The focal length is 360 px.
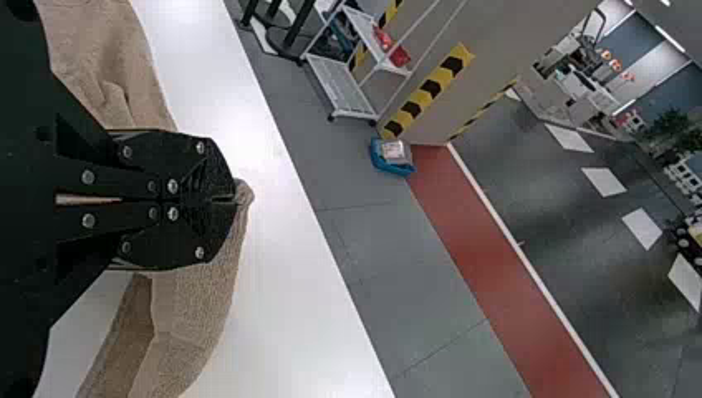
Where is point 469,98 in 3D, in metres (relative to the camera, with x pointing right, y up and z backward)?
(0.800, 0.699, -2.540)

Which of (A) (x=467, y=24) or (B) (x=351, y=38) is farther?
(B) (x=351, y=38)

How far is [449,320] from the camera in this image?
6.181 feet

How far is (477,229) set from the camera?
261.1 centimetres

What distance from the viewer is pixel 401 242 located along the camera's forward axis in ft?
6.634

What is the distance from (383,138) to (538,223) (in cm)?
185.3

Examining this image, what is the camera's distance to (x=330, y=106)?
2.417m

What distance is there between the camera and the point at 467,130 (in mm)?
3712

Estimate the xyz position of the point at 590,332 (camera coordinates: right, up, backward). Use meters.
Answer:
(1.787, -1.031, -2.722)

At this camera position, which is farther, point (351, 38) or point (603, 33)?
point (603, 33)

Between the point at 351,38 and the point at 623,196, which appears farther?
the point at 623,196

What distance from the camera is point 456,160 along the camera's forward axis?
10.236 ft

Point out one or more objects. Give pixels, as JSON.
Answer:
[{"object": "towel", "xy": [194, 305]}]

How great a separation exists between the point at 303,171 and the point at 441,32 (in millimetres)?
1119

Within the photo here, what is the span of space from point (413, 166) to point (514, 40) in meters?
0.970

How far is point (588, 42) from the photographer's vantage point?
31.037 ft

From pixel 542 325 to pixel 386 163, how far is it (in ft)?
4.919

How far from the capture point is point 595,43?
9575mm
